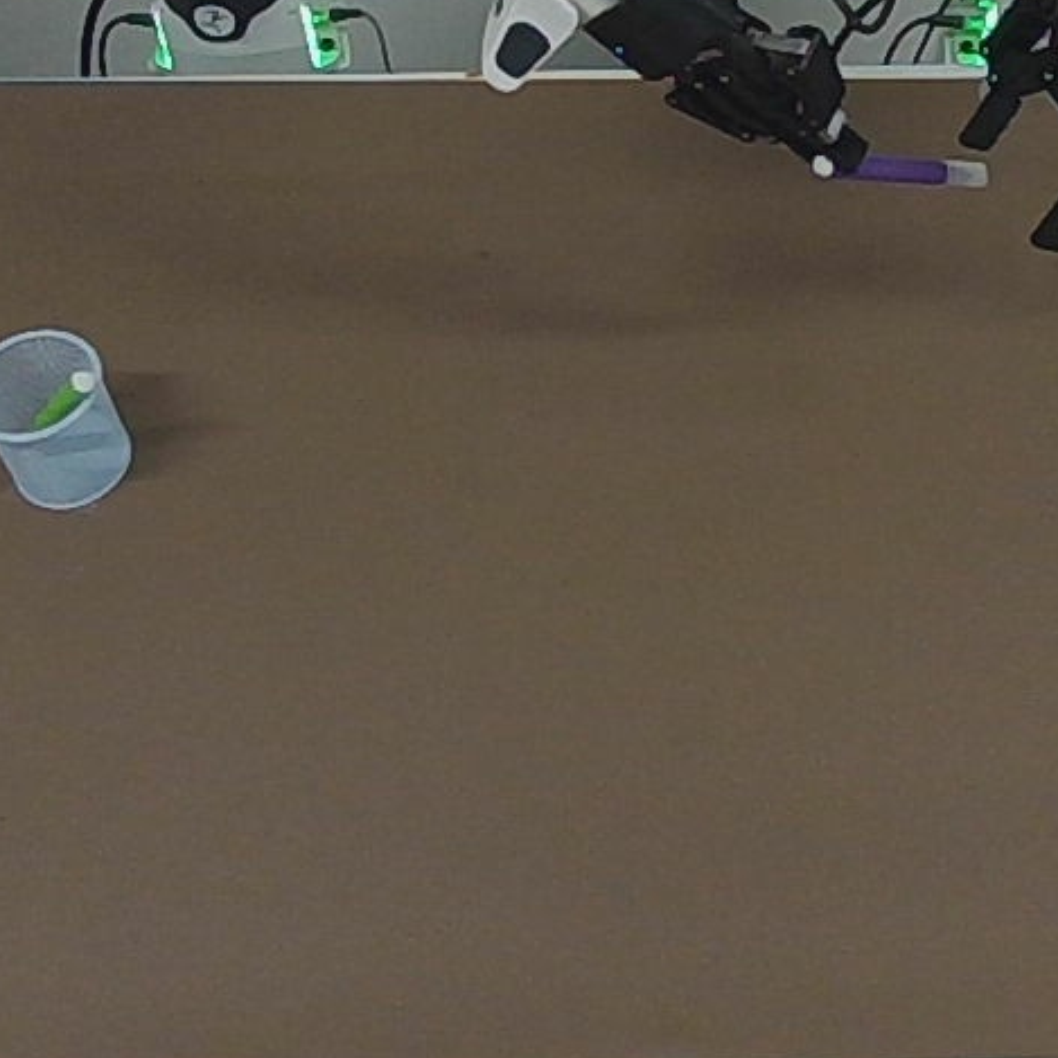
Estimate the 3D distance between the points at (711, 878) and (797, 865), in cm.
5.4
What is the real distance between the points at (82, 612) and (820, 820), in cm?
51.0
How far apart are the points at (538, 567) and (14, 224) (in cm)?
53.9
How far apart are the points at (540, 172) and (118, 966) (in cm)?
66.4
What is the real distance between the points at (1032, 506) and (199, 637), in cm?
58.7
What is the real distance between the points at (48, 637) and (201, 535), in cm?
11.6
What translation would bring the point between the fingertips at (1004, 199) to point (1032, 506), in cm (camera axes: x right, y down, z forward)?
6.9, 20.0, 20.0
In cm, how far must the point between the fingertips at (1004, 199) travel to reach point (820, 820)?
39.9
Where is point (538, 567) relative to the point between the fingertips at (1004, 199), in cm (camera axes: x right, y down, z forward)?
-28.4, 23.9, 16.5
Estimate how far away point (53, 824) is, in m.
0.86
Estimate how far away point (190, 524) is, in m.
0.98
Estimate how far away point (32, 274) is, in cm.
110.2
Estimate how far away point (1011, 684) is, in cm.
92.0
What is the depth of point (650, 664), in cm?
92.4
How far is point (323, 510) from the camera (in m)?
0.99
